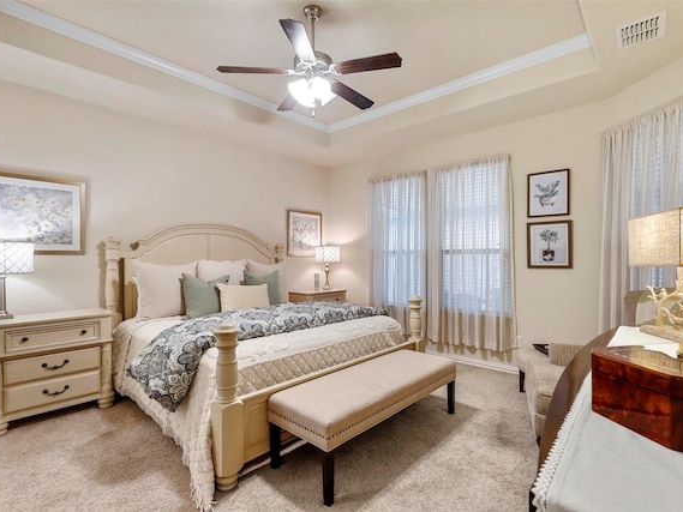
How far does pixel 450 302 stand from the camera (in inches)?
157

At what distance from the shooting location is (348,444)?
223 cm

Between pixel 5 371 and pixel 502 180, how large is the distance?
439 cm

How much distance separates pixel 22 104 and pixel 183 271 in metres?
1.79

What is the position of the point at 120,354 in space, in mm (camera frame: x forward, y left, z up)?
(2978, 1836, -821)

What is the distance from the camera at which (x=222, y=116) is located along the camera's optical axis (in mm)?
3430

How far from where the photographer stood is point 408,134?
3.89 m

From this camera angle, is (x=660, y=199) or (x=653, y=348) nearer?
(x=653, y=348)

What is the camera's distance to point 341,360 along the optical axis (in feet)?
8.09

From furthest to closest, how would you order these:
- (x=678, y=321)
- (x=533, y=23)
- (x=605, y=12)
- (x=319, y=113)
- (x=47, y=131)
(x=319, y=113), (x=47, y=131), (x=533, y=23), (x=605, y=12), (x=678, y=321)

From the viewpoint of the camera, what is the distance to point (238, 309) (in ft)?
9.98

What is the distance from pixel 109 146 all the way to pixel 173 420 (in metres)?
2.59

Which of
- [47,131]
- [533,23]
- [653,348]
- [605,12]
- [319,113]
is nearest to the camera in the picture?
[653,348]

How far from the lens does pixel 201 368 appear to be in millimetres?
1973

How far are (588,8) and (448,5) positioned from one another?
0.82 m

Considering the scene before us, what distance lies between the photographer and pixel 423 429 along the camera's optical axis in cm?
239

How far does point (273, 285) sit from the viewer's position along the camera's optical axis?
3661 mm

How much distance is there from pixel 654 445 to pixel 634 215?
285cm

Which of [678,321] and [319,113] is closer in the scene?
[678,321]

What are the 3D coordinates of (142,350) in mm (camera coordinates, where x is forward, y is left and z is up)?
(2512, 1400, -668)

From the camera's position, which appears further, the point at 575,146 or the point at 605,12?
the point at 575,146

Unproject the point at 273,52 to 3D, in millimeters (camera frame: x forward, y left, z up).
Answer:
(2819, 544, 1633)

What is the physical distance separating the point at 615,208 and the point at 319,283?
346 centimetres
